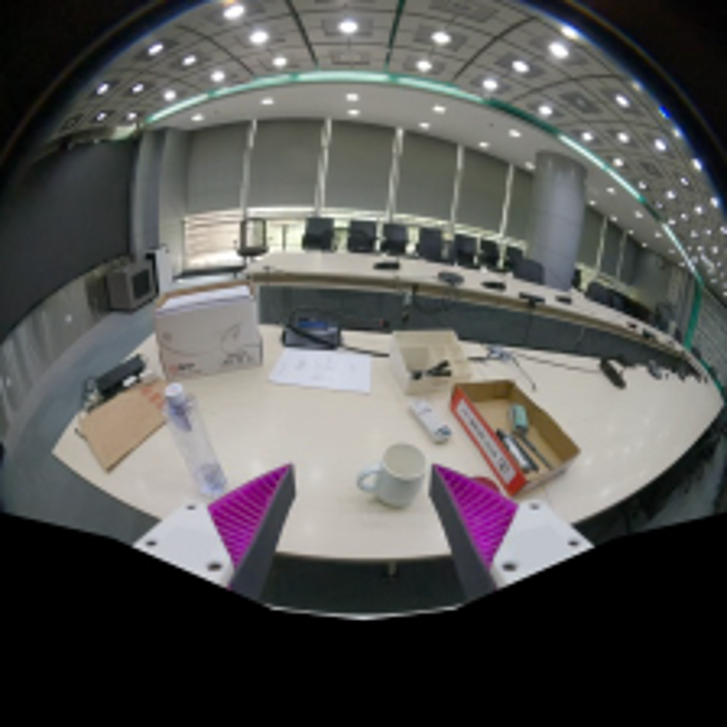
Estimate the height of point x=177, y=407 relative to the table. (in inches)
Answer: 8.4
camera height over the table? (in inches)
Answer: 18.6
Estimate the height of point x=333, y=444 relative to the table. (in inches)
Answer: 0.0
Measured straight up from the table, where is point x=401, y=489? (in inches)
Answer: 2.6
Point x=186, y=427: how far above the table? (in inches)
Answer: 7.2
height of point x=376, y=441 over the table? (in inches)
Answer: 0.0
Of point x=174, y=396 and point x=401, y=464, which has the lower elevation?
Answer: point x=401, y=464
